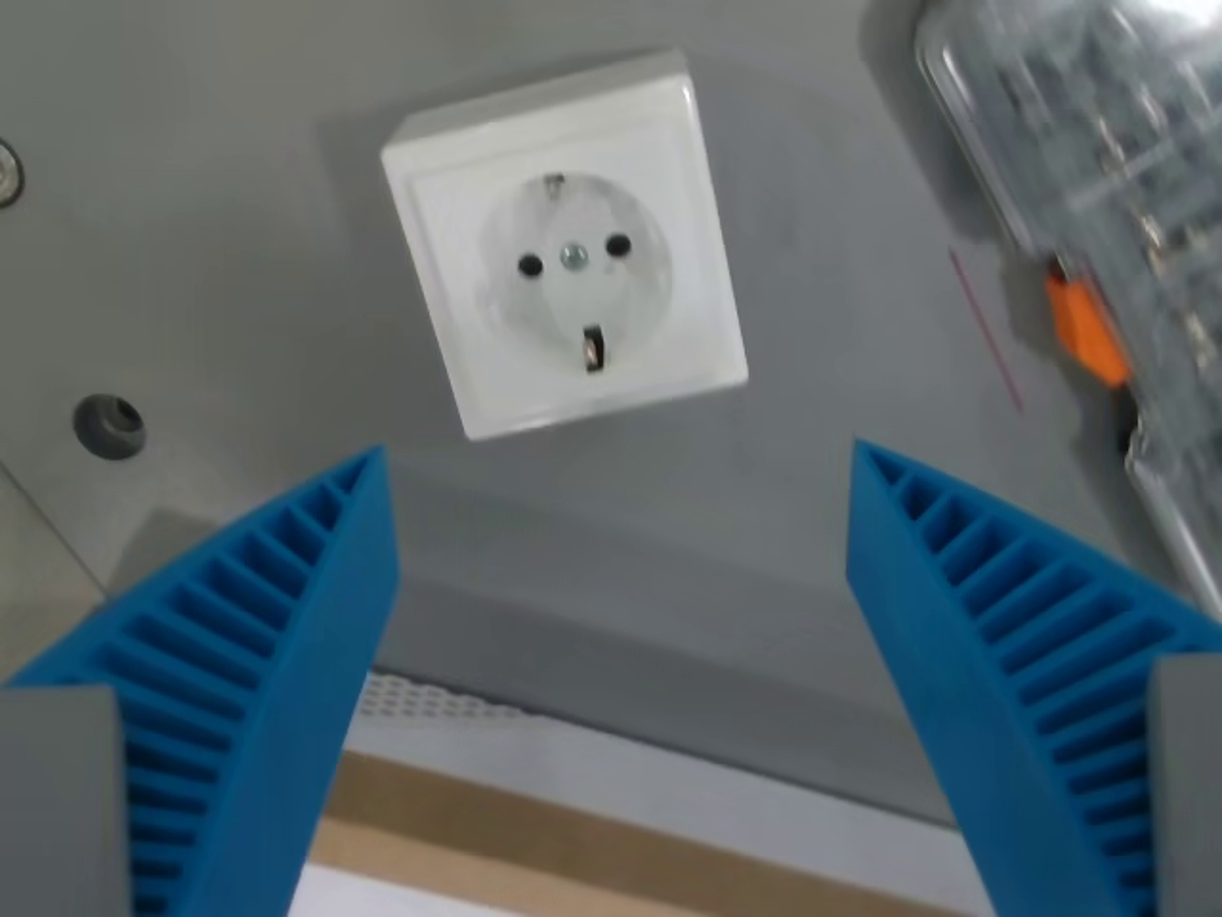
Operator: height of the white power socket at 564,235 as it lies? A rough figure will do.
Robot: approximately 5 cm
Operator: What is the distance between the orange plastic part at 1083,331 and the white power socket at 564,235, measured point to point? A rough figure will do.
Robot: approximately 12 cm
